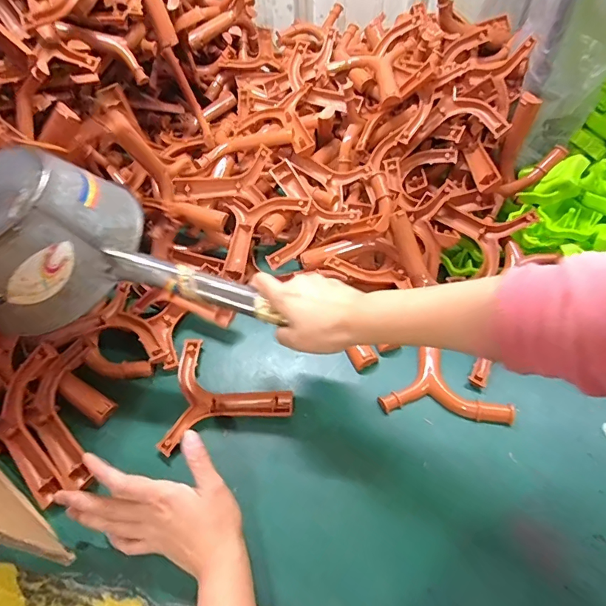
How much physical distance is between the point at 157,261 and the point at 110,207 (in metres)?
0.073

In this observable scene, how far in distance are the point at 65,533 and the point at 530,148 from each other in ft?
2.412

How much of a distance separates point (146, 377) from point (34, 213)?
0.721 feet

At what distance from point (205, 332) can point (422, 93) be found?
17.10 inches

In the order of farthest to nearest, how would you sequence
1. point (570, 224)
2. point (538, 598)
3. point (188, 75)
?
1. point (188, 75)
2. point (570, 224)
3. point (538, 598)

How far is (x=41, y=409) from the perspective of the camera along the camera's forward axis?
47.7cm

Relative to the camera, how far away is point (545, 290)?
0.290 m

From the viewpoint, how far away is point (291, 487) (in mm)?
430

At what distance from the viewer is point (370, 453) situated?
0.450m

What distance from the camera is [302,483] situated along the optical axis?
1.414 feet

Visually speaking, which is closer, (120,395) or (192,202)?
(120,395)

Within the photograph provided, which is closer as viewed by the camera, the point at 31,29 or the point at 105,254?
the point at 105,254

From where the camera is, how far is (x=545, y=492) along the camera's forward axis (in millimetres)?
424

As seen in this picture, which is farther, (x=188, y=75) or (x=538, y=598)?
(x=188, y=75)

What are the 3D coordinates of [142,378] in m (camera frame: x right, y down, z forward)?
(-0.188, 0.088, 0.518)

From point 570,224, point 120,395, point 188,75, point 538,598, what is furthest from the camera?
point 188,75

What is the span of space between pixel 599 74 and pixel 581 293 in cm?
42.1

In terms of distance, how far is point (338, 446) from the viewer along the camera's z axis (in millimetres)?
454

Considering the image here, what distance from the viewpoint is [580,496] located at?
42.2 centimetres

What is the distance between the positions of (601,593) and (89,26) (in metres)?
0.854

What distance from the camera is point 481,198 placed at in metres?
0.581

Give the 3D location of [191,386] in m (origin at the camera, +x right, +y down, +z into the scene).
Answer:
(-0.128, 0.095, 0.506)

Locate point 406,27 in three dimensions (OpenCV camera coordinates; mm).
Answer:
(155, -413, 664)
